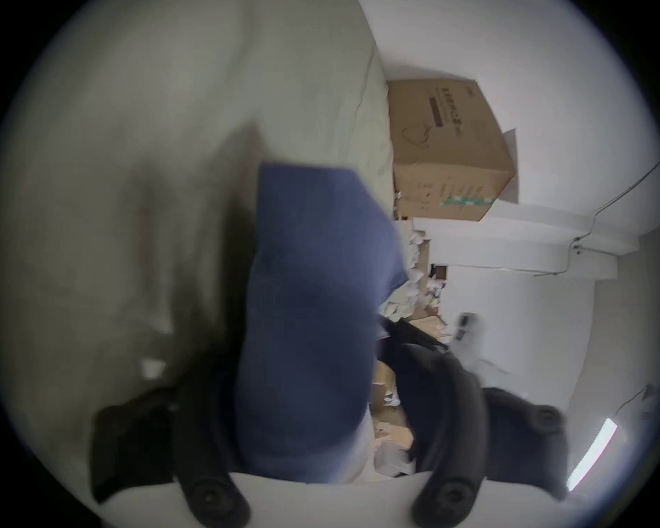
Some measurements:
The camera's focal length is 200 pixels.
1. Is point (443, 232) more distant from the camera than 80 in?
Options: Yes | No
Yes
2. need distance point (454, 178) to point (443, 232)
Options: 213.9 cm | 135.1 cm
213.9 cm
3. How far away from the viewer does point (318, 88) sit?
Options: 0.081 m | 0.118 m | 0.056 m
0.118 m
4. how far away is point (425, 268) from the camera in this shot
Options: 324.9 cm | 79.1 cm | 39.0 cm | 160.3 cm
160.3 cm
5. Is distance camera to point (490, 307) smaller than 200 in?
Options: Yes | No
Yes
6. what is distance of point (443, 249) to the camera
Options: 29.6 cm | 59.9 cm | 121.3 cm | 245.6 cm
245.6 cm
